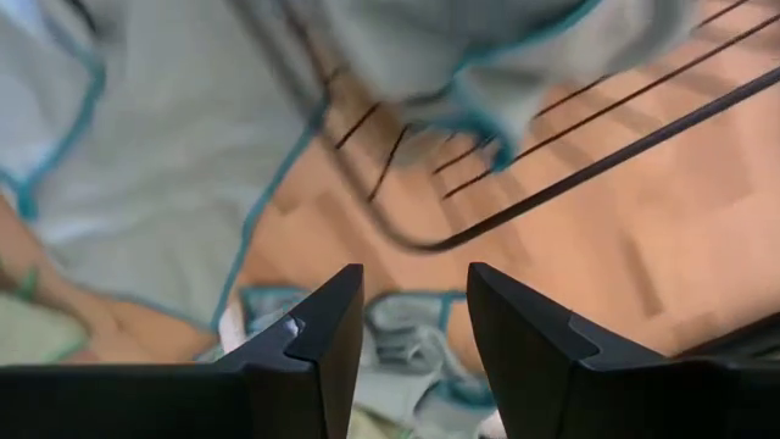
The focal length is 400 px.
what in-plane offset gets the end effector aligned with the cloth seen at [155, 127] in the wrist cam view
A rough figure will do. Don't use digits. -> one hundred seventy-two millimetres left and nineteen millimetres up
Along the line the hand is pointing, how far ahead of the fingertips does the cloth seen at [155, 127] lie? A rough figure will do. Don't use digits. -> one hundred eighty-three millimetres
